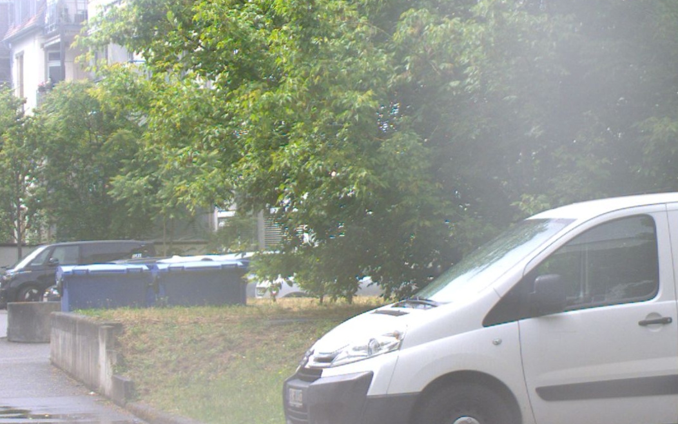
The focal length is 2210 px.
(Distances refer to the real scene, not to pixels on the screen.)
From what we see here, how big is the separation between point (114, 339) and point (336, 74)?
4546 millimetres

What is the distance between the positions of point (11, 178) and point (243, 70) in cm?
4603

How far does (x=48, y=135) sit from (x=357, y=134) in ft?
165

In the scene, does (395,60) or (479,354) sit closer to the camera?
(479,354)

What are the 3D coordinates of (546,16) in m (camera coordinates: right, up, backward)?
(2.02, 1.89, -21.68)

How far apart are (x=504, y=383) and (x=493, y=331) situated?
39 cm

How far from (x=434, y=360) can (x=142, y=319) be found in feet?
34.3

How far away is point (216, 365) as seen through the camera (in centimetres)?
2244

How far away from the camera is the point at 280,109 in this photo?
22.0 metres

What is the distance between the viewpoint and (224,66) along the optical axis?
86.0 feet

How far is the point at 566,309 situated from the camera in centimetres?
1449

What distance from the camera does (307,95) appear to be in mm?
21950

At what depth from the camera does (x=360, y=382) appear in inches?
567

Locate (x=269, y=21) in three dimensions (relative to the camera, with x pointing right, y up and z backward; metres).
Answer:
(-0.76, 2.07, -24.21)

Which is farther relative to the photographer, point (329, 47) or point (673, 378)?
point (329, 47)

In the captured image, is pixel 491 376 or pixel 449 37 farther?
pixel 449 37

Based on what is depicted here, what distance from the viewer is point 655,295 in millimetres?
14619

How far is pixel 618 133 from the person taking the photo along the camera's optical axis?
22290 mm

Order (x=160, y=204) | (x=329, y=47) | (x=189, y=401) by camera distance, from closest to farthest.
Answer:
(x=189, y=401) < (x=329, y=47) < (x=160, y=204)

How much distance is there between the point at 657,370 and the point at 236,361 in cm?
843

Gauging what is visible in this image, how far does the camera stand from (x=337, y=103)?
22461mm

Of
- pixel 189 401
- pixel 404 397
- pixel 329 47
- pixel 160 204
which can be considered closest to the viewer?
pixel 404 397

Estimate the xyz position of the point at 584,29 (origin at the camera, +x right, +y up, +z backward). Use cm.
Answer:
(238, 175, -2158)
